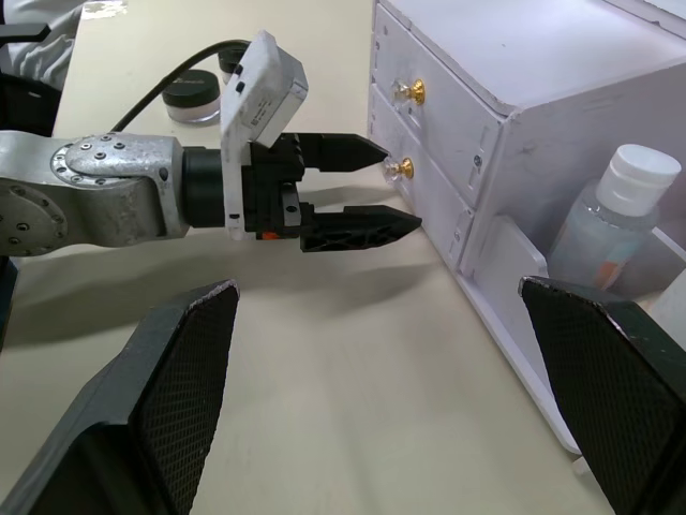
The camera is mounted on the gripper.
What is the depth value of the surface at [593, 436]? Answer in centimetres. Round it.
roughly 7 cm

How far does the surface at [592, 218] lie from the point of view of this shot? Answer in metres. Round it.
roughly 0.18 m

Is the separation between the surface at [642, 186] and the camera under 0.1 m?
no

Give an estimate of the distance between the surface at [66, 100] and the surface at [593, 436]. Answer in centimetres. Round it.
roughly 49 cm

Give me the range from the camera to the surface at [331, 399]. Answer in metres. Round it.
roughly 0.21 m

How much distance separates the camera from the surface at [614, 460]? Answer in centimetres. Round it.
roughly 7 cm

